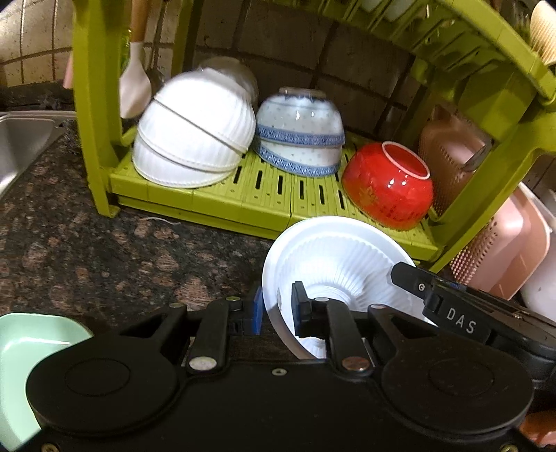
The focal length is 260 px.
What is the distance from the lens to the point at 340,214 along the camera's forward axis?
0.898 ft

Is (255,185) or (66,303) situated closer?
(66,303)

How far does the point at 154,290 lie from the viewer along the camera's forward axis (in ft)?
0.708

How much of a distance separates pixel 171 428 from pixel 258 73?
47.9 centimetres

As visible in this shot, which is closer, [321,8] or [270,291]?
[270,291]

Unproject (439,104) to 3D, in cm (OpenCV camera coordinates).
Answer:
(29.0, -22.3, 37.1)

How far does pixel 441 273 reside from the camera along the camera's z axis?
33.5cm

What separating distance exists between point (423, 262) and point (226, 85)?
30.9 centimetres

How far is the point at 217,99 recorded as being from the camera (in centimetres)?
20.9

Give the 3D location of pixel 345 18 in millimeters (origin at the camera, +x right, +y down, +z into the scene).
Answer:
(60, -191, 177)

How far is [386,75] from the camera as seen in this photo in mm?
385

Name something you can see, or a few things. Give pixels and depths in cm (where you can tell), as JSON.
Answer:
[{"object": "desk", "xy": [104, 250], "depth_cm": 22.4}, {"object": "red bowl", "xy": [389, 184], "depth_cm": 25.9}, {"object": "pale green dish", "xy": [21, 355]}, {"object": "steel sink", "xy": [21, 139]}]

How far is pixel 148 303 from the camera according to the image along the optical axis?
8.10 inches

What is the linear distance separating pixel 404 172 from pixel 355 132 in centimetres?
25.9

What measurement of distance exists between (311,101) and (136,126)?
0.714 ft

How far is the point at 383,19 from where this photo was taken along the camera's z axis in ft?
0.548

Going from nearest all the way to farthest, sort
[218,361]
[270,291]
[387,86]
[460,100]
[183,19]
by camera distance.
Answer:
[218,361], [270,291], [460,100], [183,19], [387,86]

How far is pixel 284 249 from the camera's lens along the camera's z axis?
0.168 m
